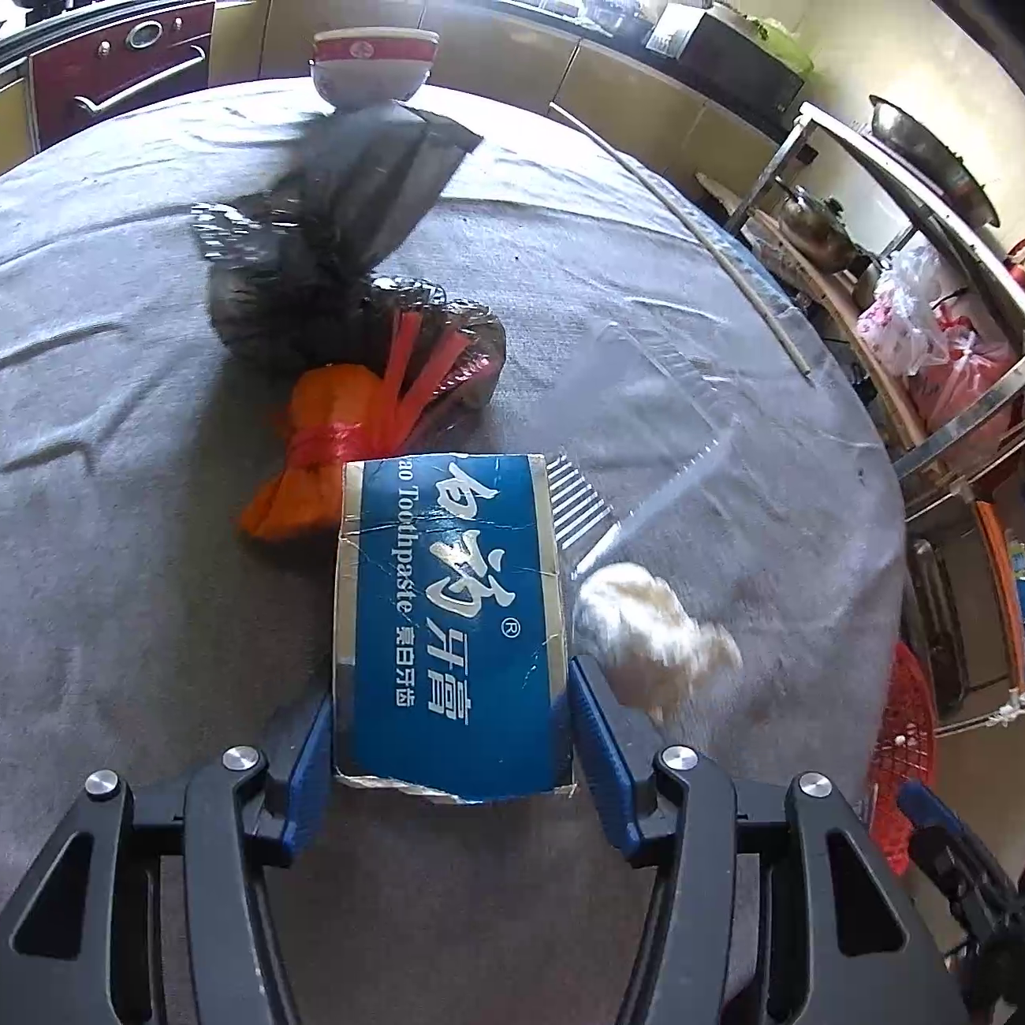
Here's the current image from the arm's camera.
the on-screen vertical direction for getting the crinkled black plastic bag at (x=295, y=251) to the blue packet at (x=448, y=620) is down
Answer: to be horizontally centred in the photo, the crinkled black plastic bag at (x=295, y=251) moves right.
